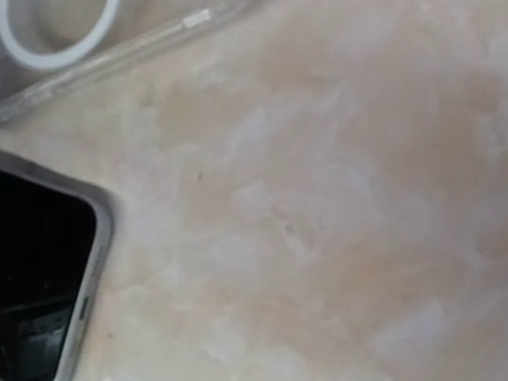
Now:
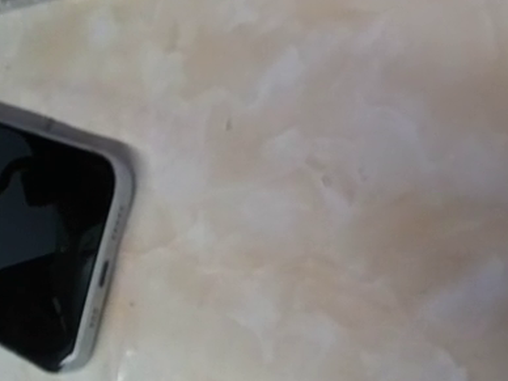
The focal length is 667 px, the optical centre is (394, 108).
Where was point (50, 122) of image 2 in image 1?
[32, 166]
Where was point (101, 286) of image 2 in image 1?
[81, 318]
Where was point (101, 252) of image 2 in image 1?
[82, 288]
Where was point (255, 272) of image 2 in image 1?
[224, 309]
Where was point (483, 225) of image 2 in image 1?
[426, 270]
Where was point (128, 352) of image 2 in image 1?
[106, 380]
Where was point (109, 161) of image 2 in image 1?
[90, 205]
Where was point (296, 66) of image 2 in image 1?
[262, 125]
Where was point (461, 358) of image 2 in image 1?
out of view
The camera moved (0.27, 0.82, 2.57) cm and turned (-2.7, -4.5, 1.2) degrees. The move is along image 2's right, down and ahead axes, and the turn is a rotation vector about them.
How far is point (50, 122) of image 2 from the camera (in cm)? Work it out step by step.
Match in image 1: (32, 166)
Lens distortion: too large to triangulate
Depth by eye ≈ 21.6 cm
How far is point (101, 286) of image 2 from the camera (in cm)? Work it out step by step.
Match in image 1: (81, 318)
Lens distortion: too large to triangulate
Depth by eye ≈ 18.8 cm
